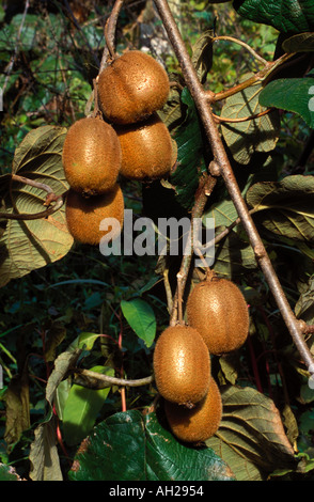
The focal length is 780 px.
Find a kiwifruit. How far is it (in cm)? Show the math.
Position in the image: (182, 365)
Endpoints: (177, 325), (187, 406)
Apparent size = √((187 − 177)² + (406 − 325)²) = 82 px
Real size ≈ 6.2 cm
Distance from the camera = focal length × real size / apparent size = 780 × 6.2 / 82 = 59.0 cm
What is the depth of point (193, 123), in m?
0.683
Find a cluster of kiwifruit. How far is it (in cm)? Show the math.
Position in the image: (115, 144)
Endpoints: (79, 240), (150, 57)
Apparent size = √((150 − 79)² + (240 − 57)²) = 196 px
Real size ≈ 14.8 cm
Distance from the camera = focal length × real size / apparent size = 780 × 14.8 / 196 = 58.9 cm
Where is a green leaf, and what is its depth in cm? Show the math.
Position in the image: (143, 453)
Endpoints: (81, 449), (226, 466)
Apparent size = √((226 − 81)² + (466 − 449)²) = 146 px
Real size ≈ 12.1 cm
Distance from the camera = focal length × real size / apparent size = 780 × 12.1 / 146 = 64.6 cm
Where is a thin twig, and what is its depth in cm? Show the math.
Position in the image: (188, 255)
Endpoints: (171, 325), (208, 174)
Apparent size = √((208 − 171)² + (325 − 174)²) = 155 px
Real size ≈ 13.2 cm
Distance from the camera = focal length × real size / apparent size = 780 × 13.2 / 155 = 66.4 cm
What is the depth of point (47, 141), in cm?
70.4
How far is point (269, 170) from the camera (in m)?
0.788
